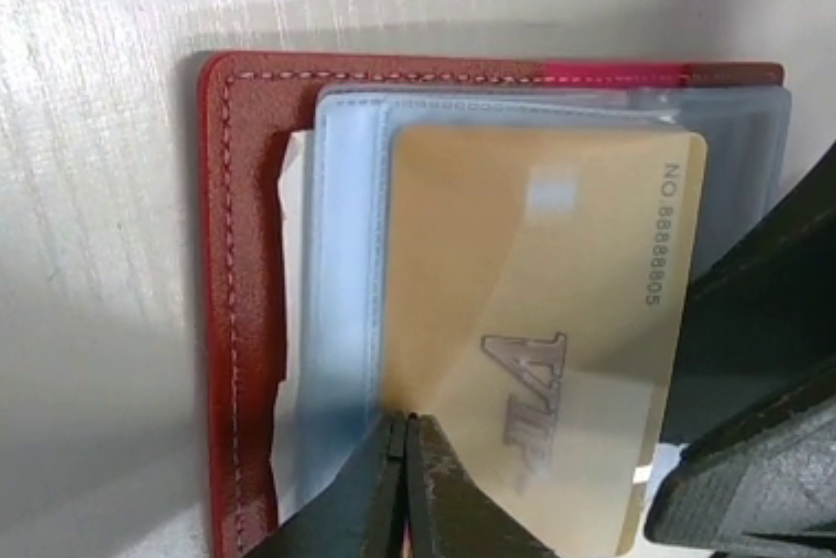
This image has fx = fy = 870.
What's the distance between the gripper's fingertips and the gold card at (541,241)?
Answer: 1.6 in
